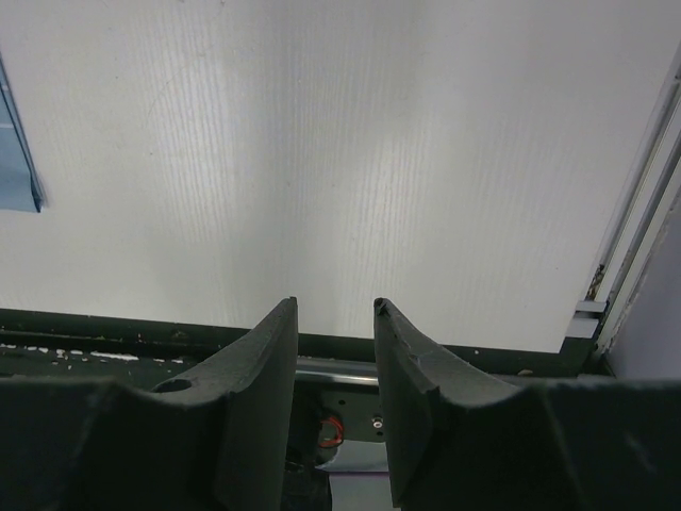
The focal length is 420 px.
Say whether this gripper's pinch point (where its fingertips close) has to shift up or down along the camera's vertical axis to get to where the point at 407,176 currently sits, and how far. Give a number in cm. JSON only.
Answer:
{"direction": "up", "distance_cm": 7.4}

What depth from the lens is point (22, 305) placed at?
0.379 meters

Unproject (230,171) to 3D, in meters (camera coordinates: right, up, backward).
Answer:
(-0.080, 0.062, -0.301)

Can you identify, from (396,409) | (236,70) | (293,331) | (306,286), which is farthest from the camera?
(306,286)

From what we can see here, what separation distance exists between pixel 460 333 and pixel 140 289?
279 millimetres

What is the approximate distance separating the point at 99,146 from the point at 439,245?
0.262 metres

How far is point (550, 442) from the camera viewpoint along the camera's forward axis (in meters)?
0.032

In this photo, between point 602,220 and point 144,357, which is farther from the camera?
point 144,357

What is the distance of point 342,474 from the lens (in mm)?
455

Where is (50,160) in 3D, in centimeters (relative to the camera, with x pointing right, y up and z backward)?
(-21.6, 7.2, -30.7)

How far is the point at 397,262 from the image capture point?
328 mm

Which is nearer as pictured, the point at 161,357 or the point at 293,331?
the point at 293,331

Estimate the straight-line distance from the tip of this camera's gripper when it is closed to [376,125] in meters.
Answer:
0.167

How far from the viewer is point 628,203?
30.7cm

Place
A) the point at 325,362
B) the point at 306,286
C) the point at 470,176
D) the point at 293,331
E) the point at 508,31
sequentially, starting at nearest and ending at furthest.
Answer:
the point at 293,331
the point at 508,31
the point at 470,176
the point at 306,286
the point at 325,362

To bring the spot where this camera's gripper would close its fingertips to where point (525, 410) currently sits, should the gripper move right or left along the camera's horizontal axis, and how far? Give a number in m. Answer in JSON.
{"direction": "right", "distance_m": 0.018}

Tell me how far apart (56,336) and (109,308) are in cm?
7.8

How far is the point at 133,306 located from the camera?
370 millimetres

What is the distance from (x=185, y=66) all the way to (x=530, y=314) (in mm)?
319

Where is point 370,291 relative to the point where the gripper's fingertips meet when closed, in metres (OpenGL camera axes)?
(0.027, -0.011, -0.193)

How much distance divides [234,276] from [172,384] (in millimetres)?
277

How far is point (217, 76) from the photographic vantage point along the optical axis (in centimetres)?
26.9

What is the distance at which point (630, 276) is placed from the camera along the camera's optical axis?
1.155 ft

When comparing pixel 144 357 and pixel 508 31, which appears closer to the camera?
pixel 508 31

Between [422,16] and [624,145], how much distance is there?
0.157 meters

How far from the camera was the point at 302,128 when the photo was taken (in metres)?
0.282

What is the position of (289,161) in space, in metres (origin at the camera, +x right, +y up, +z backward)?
(-0.036, 0.068, -0.294)
